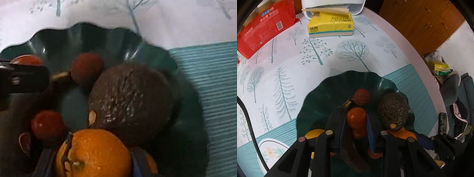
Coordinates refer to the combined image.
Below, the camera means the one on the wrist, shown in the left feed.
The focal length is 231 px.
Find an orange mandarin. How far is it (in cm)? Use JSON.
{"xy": [91, 166], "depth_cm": 10.2}
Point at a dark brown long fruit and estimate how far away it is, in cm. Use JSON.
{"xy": [10, 133], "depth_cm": 17.5}
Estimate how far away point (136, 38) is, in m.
0.208
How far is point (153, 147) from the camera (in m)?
0.169
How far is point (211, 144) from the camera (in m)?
0.172
